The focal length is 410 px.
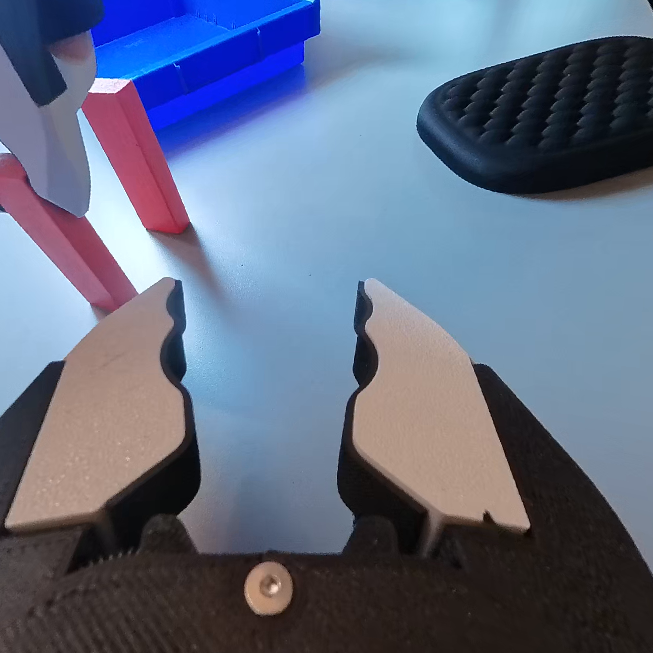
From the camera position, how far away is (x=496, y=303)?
209 millimetres

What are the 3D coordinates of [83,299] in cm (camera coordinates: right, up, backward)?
(-14.5, 1.7, -22.3)

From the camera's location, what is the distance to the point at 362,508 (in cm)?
7.7

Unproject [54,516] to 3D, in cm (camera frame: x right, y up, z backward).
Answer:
(-4.1, -2.8, -5.7)

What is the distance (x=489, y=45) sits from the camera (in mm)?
370

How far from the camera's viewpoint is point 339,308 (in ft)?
0.692

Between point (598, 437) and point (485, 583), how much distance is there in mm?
137

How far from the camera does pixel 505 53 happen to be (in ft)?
1.178

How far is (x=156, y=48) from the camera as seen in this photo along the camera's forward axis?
43.8 centimetres

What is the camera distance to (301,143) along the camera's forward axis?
0.303m

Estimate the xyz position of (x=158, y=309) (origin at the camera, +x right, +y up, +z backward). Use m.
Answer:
(-0.045, 0.005, -0.103)

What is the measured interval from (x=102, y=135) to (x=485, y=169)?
0.712 ft

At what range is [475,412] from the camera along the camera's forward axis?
85mm

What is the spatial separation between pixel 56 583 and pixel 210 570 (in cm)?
1.9

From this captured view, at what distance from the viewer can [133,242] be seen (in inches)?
9.83
